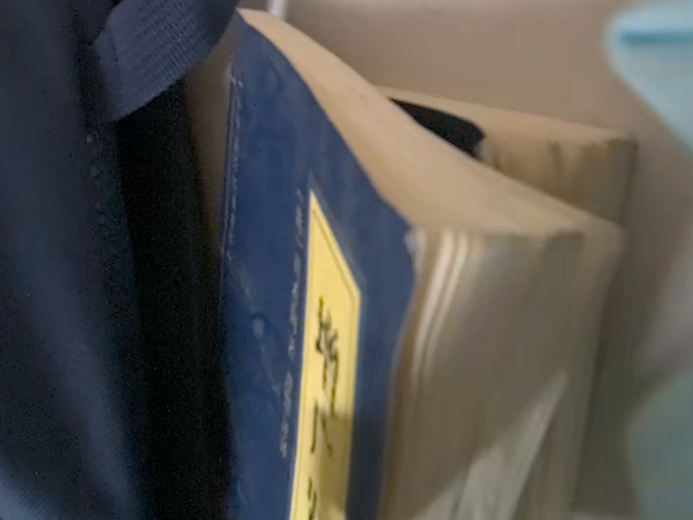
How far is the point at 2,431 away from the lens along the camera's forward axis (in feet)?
0.514

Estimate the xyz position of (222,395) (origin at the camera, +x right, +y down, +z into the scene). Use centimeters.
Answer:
(-3.6, 3.5, 18.0)

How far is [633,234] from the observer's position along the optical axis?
0.092 meters

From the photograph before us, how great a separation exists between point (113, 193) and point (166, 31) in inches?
1.96

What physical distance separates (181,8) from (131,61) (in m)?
0.023

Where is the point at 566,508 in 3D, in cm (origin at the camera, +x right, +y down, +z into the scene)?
(3.7, 3.9, 10.7)

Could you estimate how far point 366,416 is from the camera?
0.082 m

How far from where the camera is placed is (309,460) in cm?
10.2

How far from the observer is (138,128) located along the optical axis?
0.200 m

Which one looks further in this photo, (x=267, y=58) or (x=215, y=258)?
(x=215, y=258)

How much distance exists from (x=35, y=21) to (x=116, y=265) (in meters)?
0.070

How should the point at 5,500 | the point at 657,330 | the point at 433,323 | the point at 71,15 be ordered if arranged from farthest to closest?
the point at 71,15 > the point at 5,500 > the point at 657,330 > the point at 433,323

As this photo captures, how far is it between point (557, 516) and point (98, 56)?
0.164 meters

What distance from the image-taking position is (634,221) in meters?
0.091

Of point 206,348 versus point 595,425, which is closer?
point 595,425

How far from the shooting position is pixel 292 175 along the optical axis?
0.335ft

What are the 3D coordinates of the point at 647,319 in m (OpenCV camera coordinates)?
(0.045, 0.008, 0.092)

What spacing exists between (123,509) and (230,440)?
0.117 feet

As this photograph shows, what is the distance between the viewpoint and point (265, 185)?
0.118 m

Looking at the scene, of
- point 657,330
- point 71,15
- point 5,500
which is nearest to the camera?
point 657,330

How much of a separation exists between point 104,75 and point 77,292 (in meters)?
0.061

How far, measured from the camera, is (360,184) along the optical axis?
0.079 meters

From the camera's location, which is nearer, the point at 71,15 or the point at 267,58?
the point at 267,58
